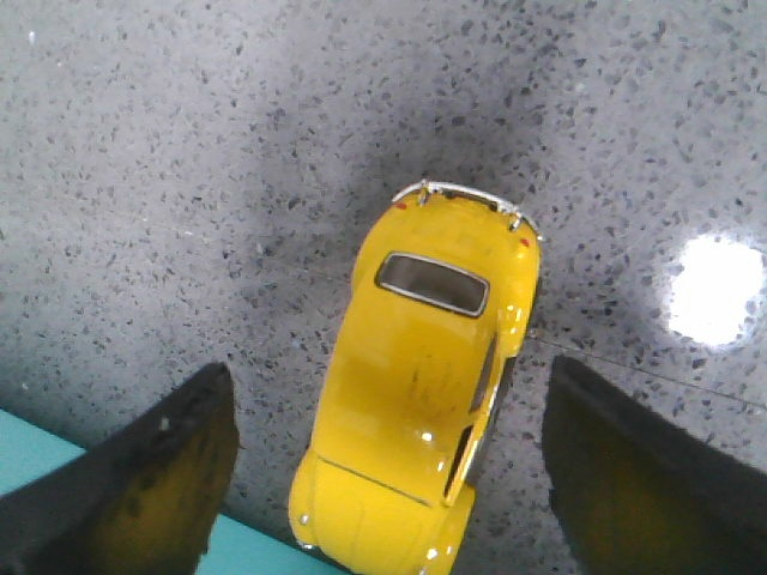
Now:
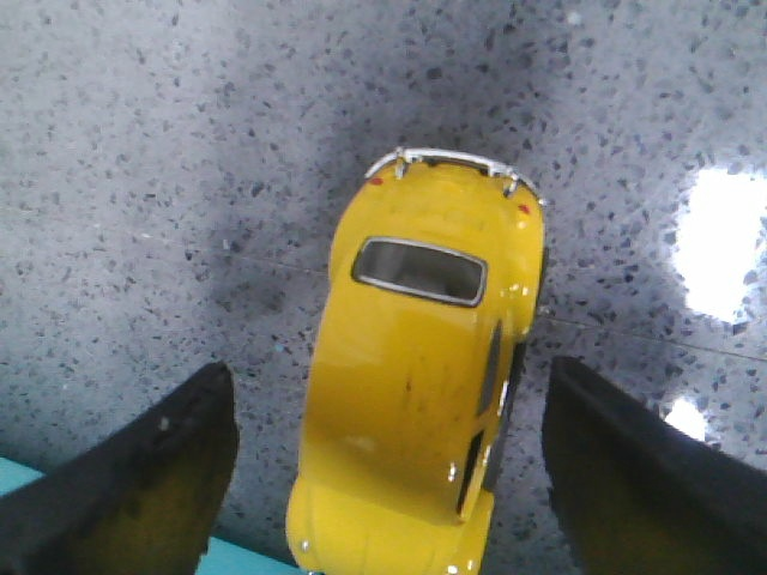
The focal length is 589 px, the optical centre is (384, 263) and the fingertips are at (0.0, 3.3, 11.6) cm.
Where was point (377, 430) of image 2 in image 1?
[383, 414]
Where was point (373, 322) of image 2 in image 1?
[388, 323]
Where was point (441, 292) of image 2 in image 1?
[449, 303]
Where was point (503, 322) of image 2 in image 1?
[499, 336]
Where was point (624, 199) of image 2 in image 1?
[610, 244]
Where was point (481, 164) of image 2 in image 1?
[491, 201]
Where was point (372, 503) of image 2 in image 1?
[370, 480]
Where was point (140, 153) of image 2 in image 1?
[193, 161]
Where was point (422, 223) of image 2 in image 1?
[438, 244]
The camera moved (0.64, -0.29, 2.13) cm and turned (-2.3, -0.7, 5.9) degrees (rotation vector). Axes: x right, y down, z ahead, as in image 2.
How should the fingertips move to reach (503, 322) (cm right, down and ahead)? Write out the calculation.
In image 1: (499, 336)
Lens distortion: small
Without the rotation = (499, 336) rotated by (2.3, 0.7, -5.9) degrees = (512, 300)
Disparity in y = 300 - 322 = -22 px
Pixels from centre = 300 - 263 = 37 px
Depth = (focal length · move down - pixels from centre · move ahead) / disparity = (589 · (-0.29) - 37 · 2.13) / (-22) = (-170.81 - 78.81) / (-22) = -249.62 / (-22) = 11.3 cm
Right of the camera = (x - centre x) · depth / focal length = (503 - 384) · 11.3 / 589 = 2.3 cm
Down from the camera = (y - centre y) · depth / focal length = (322 - 263) · 11.3 / 589 = 1.1 cm
Offset = (right, down, depth) - fingertips = (2.3, 1.1, 11.3) - (0.0, 3.3, 11.6) = (2.3, -2.2, -0.3) cm
Between the fingers? no
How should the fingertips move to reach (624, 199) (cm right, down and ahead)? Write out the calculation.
In image 1: (610, 244)
Lens distortion: small
Without the rotation = (610, 244) rotated by (2.3, 0.7, -5.9) degrees = (615, 196)
Disparity in x = 615 - 624 = -9 px, too small to triangulate
Depth by eye ≈ 12.9 cm
Right of the camera = (x - centre x) · depth / focal length = (624 - 384) · 12.9 / 589 = 5.3 cm
Down from the camera = (y - centre y) · depth / focal length = (199 - 263) · 12.9 / 589 = -1.4 cm
Offset = (right, down, depth) - fingertips = (5.3, -1.4, 12.9) - (0.0, 3.3, 11.6) = (5.3, -4.7, 1.3) cm
Between the fingers? no
